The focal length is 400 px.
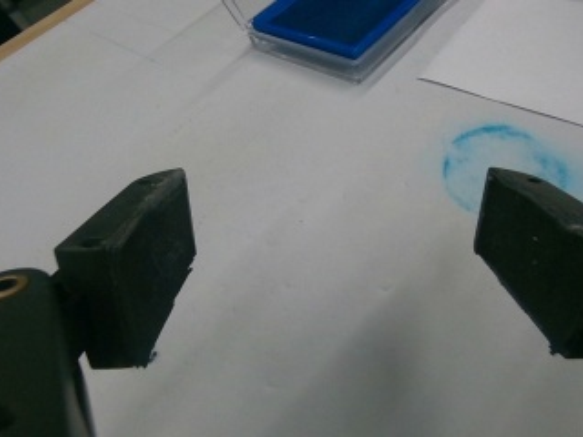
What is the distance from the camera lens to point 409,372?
4.79 inches

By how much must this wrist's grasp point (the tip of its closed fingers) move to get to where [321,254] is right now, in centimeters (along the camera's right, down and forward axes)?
(0.1, 1.8, 4.7)

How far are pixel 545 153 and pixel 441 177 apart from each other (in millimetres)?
42

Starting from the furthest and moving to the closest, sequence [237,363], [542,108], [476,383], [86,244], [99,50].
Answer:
[99,50]
[542,108]
[237,363]
[476,383]
[86,244]

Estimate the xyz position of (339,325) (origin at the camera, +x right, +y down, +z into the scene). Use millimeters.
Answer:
(17, 37, 137)

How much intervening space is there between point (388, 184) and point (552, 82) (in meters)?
0.091

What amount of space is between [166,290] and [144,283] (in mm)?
11

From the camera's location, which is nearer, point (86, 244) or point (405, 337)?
point (86, 244)

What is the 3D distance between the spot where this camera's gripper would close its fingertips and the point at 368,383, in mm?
60

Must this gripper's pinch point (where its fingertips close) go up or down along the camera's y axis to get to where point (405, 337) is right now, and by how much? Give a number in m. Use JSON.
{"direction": "down", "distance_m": 0.044}

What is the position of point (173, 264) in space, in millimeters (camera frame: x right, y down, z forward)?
(-28, 11, 96)

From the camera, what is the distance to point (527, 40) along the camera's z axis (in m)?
0.190

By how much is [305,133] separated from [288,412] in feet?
0.413

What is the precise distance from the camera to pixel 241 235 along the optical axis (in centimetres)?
17.1

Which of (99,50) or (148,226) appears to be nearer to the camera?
(148,226)

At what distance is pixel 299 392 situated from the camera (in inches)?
5.02

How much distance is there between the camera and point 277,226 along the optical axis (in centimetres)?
16.8

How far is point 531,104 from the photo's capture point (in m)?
0.168

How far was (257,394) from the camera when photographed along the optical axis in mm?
131

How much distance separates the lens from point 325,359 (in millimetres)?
131

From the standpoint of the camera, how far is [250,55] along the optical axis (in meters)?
0.252

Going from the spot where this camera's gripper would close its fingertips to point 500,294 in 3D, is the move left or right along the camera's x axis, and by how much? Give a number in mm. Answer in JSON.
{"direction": "right", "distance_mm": 58}

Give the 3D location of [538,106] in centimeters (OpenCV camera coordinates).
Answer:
(10.8, -4.9, 16.6)

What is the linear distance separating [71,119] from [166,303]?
223 mm

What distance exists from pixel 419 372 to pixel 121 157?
0.621ft

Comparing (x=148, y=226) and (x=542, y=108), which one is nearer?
(x=148, y=226)

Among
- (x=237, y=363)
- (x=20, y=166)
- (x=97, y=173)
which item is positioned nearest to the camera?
(x=237, y=363)
